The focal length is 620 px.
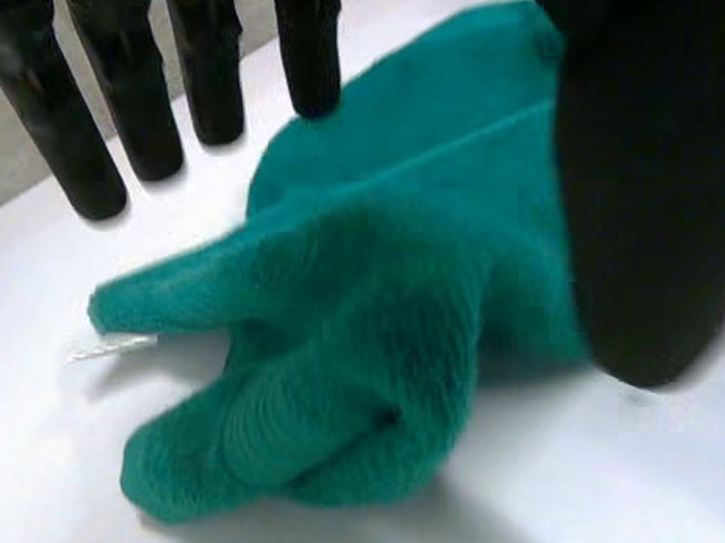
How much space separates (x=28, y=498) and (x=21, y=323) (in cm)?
17.9

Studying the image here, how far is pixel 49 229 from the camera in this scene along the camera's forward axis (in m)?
0.55

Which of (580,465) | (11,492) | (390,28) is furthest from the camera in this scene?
(390,28)

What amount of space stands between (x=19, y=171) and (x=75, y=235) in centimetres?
23.8

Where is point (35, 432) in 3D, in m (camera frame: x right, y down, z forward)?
(-0.173, 0.085, 0.307)

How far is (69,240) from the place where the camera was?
1.652 ft

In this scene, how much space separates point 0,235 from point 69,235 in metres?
0.13

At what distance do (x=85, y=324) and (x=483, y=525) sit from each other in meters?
0.29

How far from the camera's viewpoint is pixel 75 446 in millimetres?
289

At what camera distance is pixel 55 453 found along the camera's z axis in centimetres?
29.0

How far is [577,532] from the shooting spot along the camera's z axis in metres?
0.18

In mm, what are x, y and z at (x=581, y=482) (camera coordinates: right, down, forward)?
(70, 68, 198)

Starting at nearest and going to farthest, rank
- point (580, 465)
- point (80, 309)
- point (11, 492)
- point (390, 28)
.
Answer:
point (580, 465) < point (11, 492) < point (80, 309) < point (390, 28)

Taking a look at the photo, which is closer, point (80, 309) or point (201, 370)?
point (201, 370)

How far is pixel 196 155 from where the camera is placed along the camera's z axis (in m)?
0.55

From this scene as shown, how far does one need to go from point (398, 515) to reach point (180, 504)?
0.258 ft

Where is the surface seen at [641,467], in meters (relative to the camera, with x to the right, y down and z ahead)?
(0.088, 0.062, 0.196)

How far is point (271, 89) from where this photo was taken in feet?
2.06

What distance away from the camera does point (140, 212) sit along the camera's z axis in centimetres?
49.6

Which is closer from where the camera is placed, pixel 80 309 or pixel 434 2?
pixel 80 309

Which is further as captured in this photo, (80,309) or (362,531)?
(80,309)

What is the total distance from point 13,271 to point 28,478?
0.27m

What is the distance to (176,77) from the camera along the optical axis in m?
0.75
